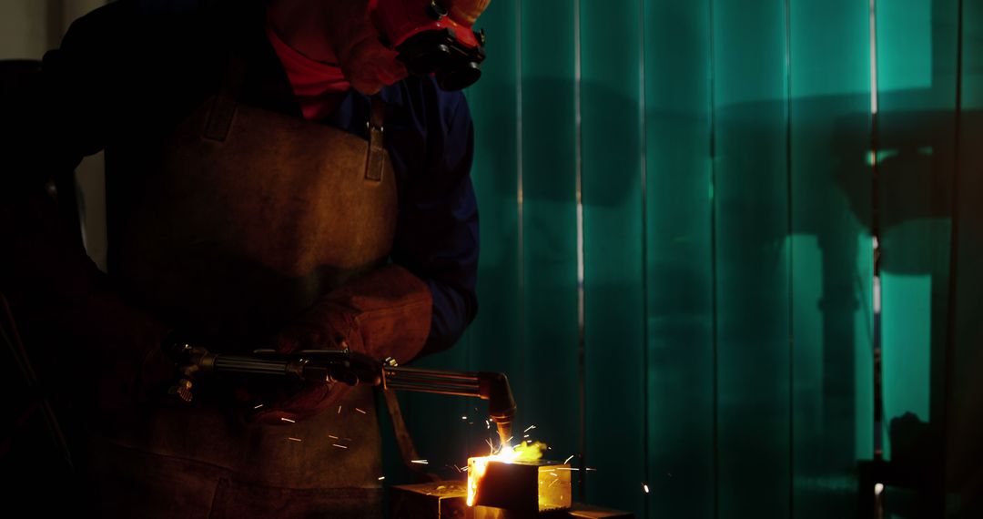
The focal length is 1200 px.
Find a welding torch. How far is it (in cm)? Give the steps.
Pixel: (353, 373)
Edges: (173, 353), (512, 397)
Apparent size = sqrt((512 - 173)^2 + (397 - 353)^2) = 342 px
Real size: about 40.9 cm
Depth = focal length * real size / apparent size = 1200 * 40.9 / 342 = 143.5 cm
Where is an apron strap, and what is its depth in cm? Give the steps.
Pixel: (376, 141)
Edges: (375, 181), (377, 96)
Apparent size = sqrt((377 - 375)^2 + (181 - 96)^2) = 85 px
Real size: about 12.7 cm
Depth = focal length * real size / apparent size = 1200 * 12.7 / 85 = 179.3 cm
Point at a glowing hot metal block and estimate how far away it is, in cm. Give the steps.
Pixel: (519, 484)
Edges: (468, 481), (569, 489)
Apparent size = sqrt((569 - 468)^2 + (489 - 481)^2) = 101 px
Real size: about 12.2 cm
Depth = focal length * real size / apparent size = 1200 * 12.2 / 101 = 145.0 cm
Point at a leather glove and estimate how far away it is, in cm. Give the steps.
Pixel: (358, 330)
Edges: (256, 416), (420, 280)
Apparent size = sqrt((420 - 256)^2 + (416 - 280)^2) = 213 px
Real size: about 30.9 cm
Depth = focal length * real size / apparent size = 1200 * 30.9 / 213 = 174.1 cm
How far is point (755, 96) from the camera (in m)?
1.973
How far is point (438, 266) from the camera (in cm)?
191.3
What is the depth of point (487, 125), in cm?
228.4
